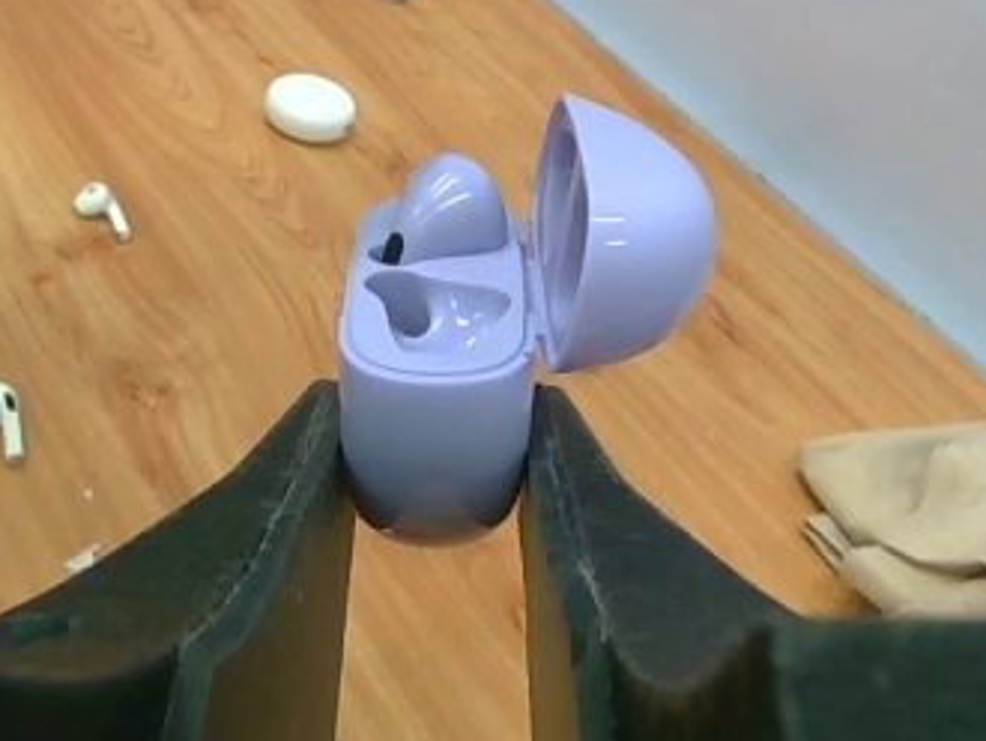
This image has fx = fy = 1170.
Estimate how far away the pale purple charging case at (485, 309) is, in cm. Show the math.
True size ≈ 4.8 cm
Edge pixels: (346, 465), (647, 129)
Size in pixels = √((647 - 346)² + (465 - 129)²) = 451 px
Distance = focal length × true size / size in pixels = 1170 × 4.8 / 451 = 12.5 cm
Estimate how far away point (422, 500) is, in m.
0.119
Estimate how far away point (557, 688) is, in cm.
9.3
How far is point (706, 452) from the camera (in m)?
0.516
